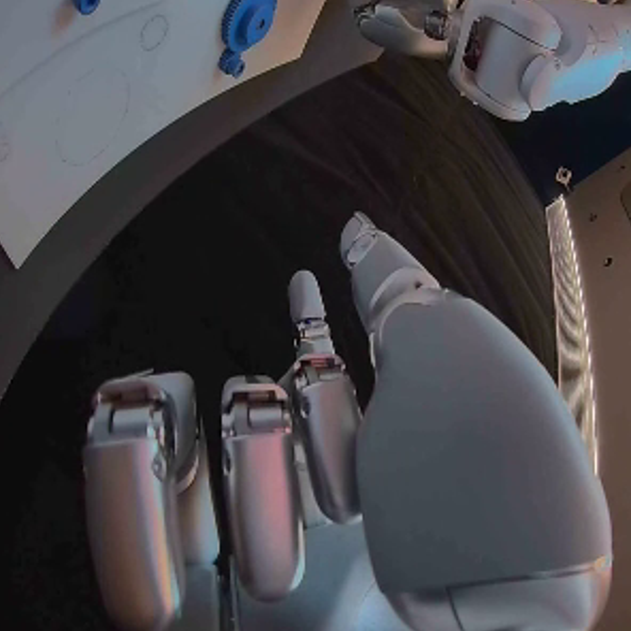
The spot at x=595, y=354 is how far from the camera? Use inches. Around 49.6 in.
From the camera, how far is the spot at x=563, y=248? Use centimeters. Its depth is about 192.0 cm.
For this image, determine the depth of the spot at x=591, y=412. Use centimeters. Roughly 113.7 cm from the viewpoint.
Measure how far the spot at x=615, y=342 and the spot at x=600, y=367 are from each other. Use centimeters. It's about 18.0 cm.
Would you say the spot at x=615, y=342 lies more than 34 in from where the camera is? Yep
